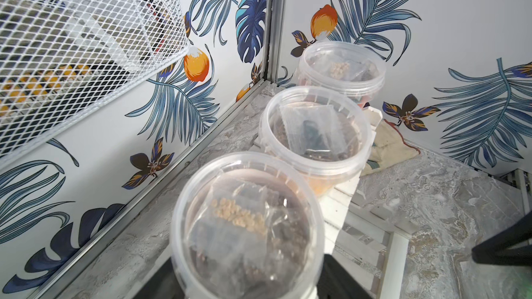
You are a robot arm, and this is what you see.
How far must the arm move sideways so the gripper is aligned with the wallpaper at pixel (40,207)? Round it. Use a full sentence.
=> I need to move sideways to line up with the wallpaper at pixel (40,207), and the move is 34 centimeters left.
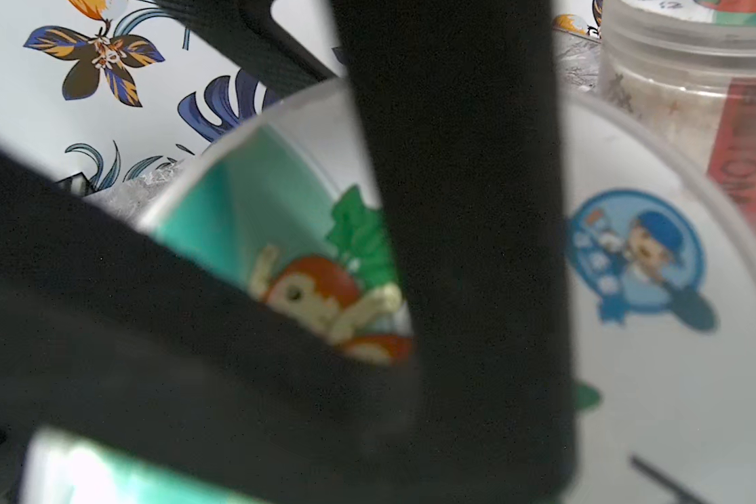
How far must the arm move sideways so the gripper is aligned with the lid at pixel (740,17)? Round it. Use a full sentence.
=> I need to move sideways to line up with the lid at pixel (740,17), and the move is 9 centimeters right.
